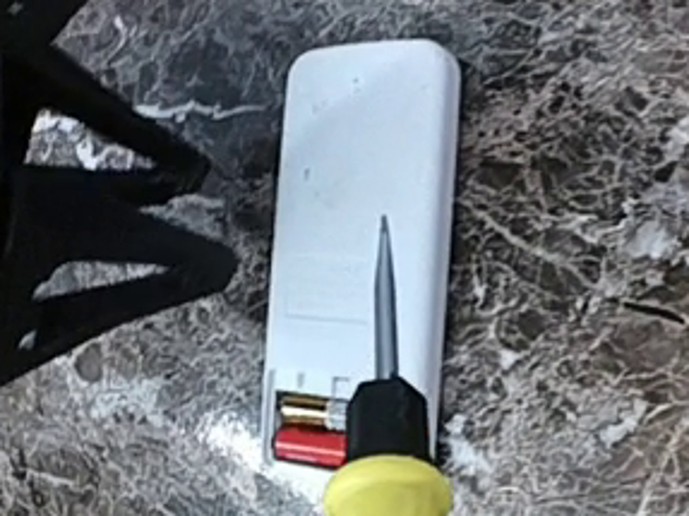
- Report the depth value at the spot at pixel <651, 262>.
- 0.208 meters
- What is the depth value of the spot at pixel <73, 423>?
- 0.312 meters
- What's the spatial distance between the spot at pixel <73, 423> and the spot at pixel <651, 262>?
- 0.226 meters
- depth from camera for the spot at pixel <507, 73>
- 0.234 meters
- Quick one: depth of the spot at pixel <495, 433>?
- 0.226 meters
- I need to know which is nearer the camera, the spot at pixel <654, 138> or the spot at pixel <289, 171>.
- The spot at pixel <654, 138>
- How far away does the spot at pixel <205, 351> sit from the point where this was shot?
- 0.280 meters
